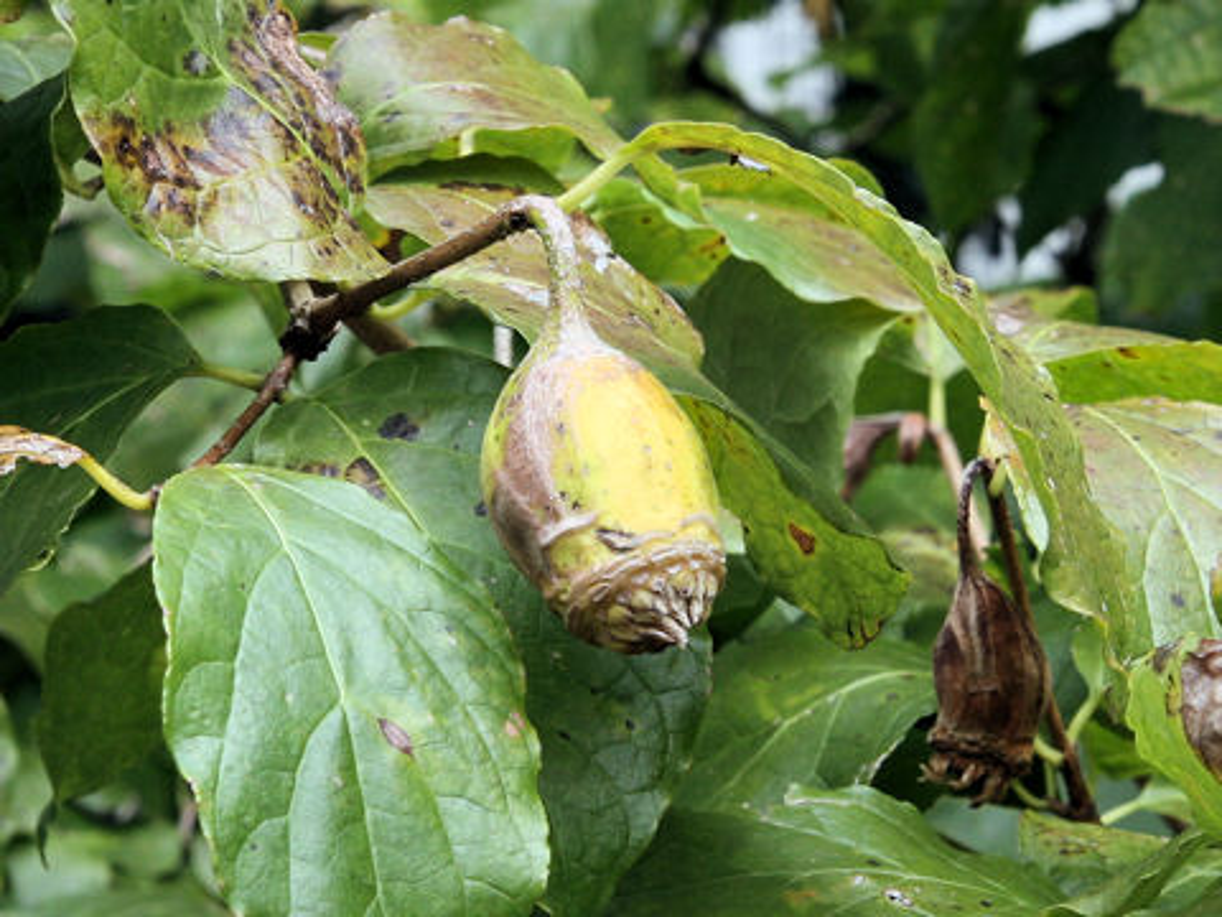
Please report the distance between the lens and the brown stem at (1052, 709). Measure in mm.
492
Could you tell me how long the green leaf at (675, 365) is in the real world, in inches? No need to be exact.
4
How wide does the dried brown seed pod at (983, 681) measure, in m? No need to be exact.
0.02
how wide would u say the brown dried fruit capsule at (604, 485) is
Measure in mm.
32
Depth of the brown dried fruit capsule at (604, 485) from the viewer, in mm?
373
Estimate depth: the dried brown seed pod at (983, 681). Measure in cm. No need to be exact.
45
